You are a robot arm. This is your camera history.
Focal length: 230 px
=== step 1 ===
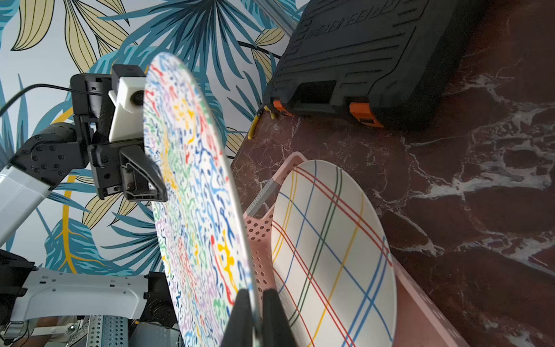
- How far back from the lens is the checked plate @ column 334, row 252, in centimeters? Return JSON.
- {"answer_cm": 29.1}
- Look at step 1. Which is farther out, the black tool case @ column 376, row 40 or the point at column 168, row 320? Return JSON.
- {"answer": "point at column 168, row 320"}
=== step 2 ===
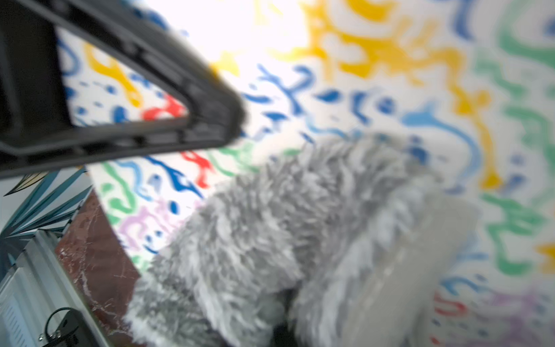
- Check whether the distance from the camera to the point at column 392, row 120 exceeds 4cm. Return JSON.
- {"answer": true}
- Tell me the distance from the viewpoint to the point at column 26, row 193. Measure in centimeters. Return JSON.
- {"answer_cm": 38.8}
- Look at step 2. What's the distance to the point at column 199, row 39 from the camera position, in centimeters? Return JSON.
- {"answer_cm": 6.1}
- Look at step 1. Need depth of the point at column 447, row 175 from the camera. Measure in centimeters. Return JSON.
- {"answer_cm": 29.5}
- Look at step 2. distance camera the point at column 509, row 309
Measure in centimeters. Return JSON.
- {"answer_cm": 8.7}
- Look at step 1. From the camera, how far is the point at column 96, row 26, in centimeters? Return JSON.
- {"answer_cm": 51.5}
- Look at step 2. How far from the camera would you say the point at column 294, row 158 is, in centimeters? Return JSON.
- {"answer_cm": 7.0}
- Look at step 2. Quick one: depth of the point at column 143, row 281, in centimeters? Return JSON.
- {"answer_cm": 7.6}
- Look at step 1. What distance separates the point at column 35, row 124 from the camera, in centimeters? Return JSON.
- {"answer_cm": 50.3}
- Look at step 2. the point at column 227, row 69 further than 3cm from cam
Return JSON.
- {"answer": true}
